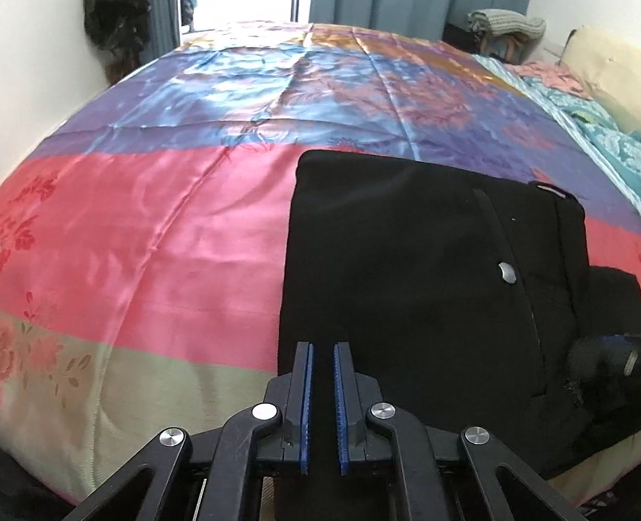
<question>Which is farther out, pixel [520, 349] or pixel [231, 277]?</question>
<answer>pixel [231, 277]</answer>
<question>Depth estimate for pixel [342, 142], please. Give it in centimetres.</question>
<answer>32.4</answer>
<question>Compute the depth of pixel [340, 88] in camera coordinates. Give it in centimetres.</question>
<answer>45.7</answer>
